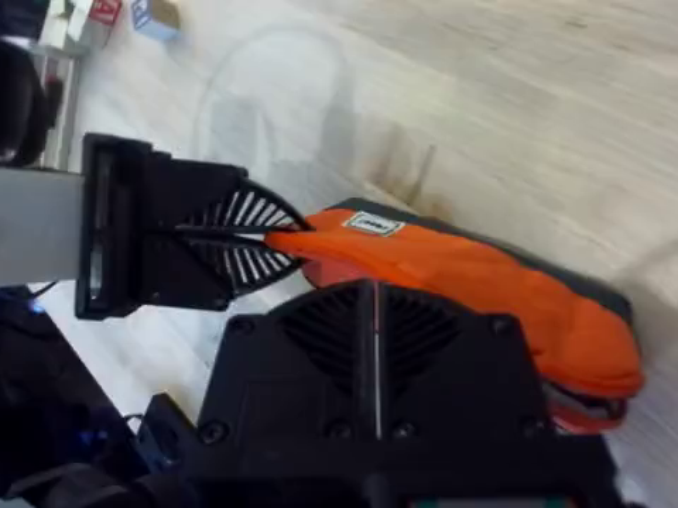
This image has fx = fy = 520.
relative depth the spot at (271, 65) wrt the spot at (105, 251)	6 in.
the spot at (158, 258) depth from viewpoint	12 in.
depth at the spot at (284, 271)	13 in.
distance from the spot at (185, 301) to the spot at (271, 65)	9 in.
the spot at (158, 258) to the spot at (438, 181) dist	7 in.
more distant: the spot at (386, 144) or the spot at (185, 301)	The spot at (386, 144).
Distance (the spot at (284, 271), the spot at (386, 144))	5 in.
